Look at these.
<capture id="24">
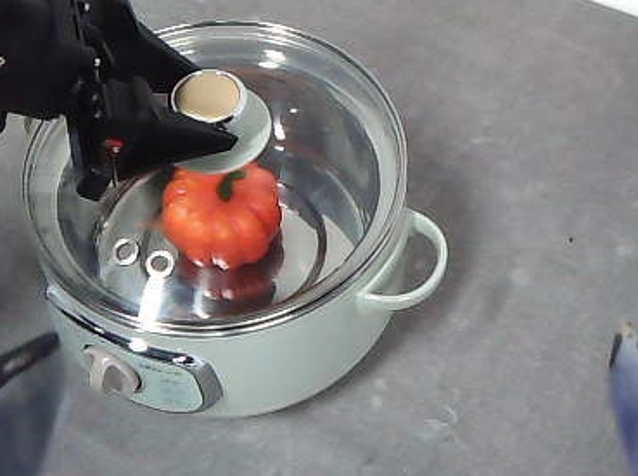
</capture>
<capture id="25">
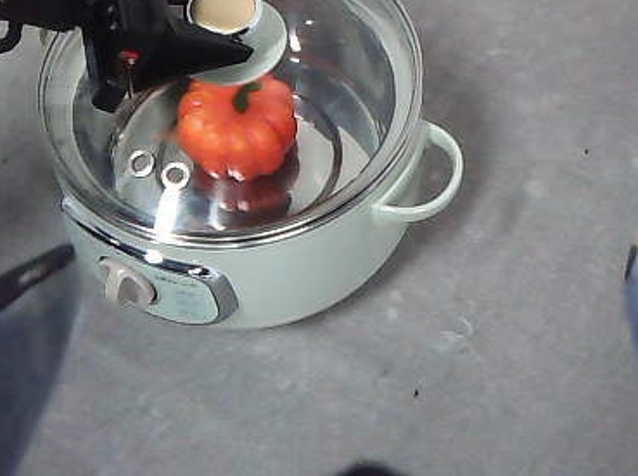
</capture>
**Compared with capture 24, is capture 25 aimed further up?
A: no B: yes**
A

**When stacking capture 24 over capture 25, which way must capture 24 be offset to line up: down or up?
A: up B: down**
A

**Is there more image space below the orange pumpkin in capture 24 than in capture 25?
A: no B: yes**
A

